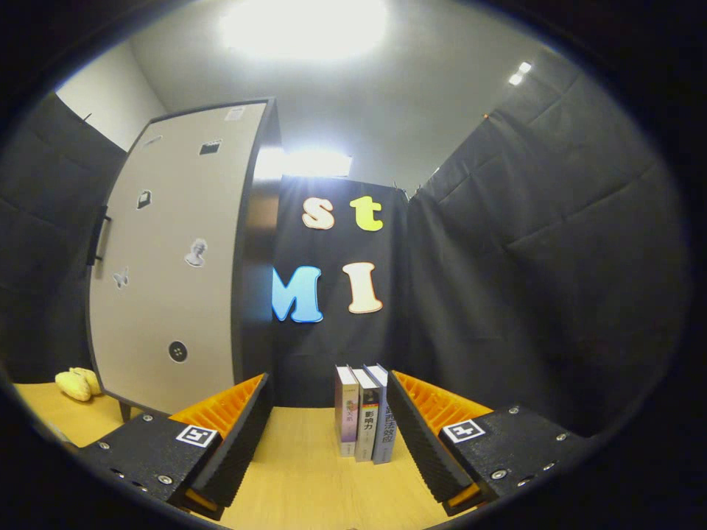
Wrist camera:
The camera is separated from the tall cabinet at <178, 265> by 33.8 centimeters.
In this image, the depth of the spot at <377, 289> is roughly 127.5 centimeters.
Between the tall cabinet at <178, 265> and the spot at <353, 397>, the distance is 42.9 centimeters.
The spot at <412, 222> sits 151.3 centimeters from the camera.
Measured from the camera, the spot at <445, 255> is 113.1 centimeters away.
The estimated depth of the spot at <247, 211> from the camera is 38.9 centimeters.
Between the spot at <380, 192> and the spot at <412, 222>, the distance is 38.4 centimeters.
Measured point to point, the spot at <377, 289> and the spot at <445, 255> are 40.9 centimeters apart.
